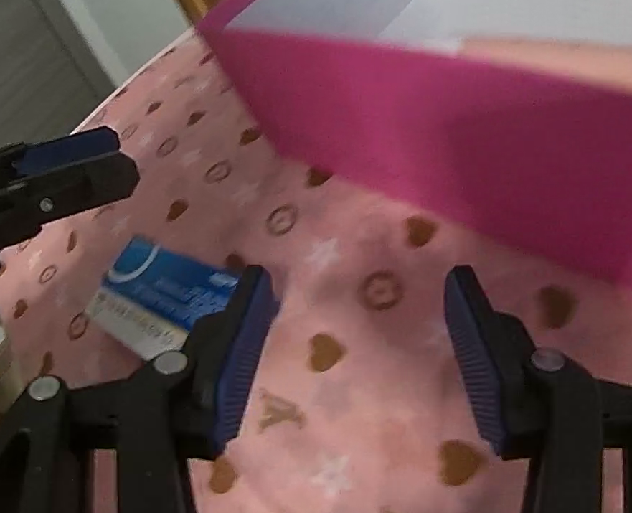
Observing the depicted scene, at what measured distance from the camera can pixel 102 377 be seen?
24.1cm

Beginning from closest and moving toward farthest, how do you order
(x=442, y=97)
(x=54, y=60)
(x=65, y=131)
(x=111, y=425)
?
1. (x=111, y=425)
2. (x=442, y=97)
3. (x=54, y=60)
4. (x=65, y=131)

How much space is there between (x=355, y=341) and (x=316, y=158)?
4.51 inches

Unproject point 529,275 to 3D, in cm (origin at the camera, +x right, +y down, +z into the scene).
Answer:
(9.4, 1.2, 18.0)

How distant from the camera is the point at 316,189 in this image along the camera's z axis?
260 mm

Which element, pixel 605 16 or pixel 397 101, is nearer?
pixel 397 101

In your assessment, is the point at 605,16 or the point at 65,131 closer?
the point at 605,16

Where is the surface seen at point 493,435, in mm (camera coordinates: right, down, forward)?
(32, 35, 73)

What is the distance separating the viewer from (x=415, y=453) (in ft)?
0.528

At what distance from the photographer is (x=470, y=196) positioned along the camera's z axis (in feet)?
0.594

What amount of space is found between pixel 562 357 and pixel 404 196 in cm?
15.7

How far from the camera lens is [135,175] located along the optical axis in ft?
0.528

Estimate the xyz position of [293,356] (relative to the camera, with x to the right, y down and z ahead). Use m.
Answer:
(-0.011, 0.048, 0.206)

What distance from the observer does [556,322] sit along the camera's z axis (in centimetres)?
16.4

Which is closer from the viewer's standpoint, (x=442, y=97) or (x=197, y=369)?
(x=197, y=369)

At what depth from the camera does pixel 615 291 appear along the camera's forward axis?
0.157 m

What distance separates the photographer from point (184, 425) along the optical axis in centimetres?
7.2

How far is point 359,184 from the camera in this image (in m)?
0.248

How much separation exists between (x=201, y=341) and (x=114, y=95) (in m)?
0.474

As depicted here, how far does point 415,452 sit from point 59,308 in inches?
10.45

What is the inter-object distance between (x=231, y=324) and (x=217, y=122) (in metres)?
0.284

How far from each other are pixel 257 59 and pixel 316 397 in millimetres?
161

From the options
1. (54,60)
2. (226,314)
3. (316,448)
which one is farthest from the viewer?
(54,60)
